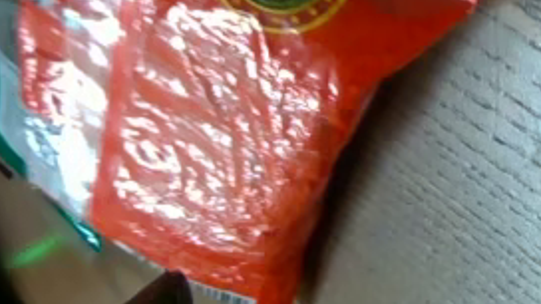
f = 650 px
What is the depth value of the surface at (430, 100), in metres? 0.143 m
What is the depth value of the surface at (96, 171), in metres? 0.176 m
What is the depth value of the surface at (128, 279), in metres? 0.324 m
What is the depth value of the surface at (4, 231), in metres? 0.452 m
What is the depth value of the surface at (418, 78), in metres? 0.143 m
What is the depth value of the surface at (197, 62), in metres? 0.135 m
